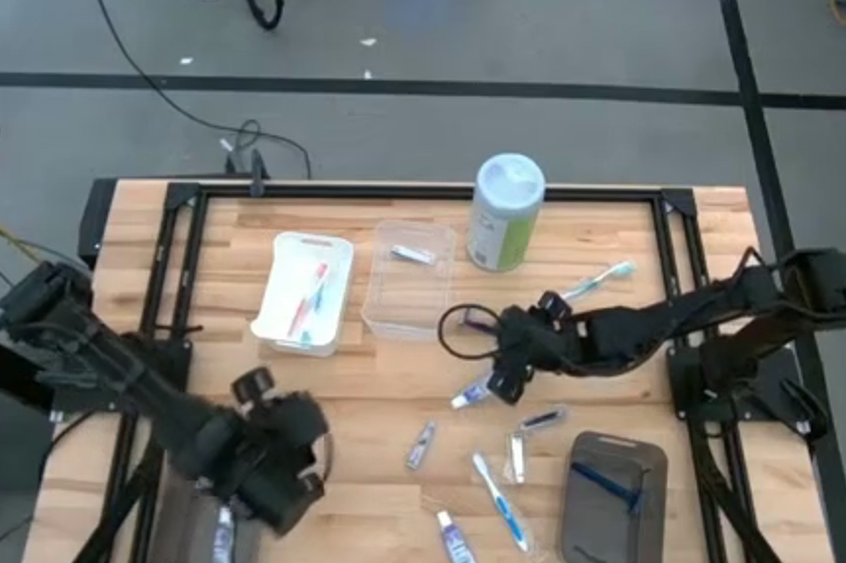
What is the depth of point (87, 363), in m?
0.613
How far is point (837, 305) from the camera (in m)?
0.662
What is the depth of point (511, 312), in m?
0.904
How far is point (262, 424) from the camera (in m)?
0.731
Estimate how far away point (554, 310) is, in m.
0.955
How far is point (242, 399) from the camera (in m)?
0.790
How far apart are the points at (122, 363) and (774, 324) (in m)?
0.753
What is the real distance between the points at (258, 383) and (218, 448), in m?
0.173
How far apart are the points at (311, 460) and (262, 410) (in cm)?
8.8
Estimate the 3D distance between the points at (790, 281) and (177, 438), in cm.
69.8
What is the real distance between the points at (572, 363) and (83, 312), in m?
0.569
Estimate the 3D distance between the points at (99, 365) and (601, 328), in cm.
57.7
